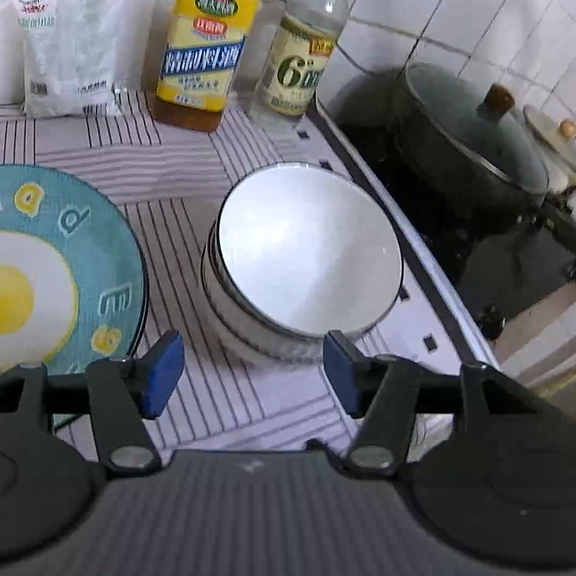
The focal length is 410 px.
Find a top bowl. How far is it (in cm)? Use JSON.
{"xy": [306, 248], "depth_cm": 26.9}
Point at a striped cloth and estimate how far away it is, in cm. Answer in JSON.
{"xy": [169, 178], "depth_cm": 37.0}
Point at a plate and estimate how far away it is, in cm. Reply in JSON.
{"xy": [15, 265], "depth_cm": 24.8}
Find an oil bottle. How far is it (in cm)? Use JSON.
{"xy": [215, 8], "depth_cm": 31.8}
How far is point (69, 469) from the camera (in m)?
0.05
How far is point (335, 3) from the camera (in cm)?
35.4
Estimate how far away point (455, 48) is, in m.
0.57
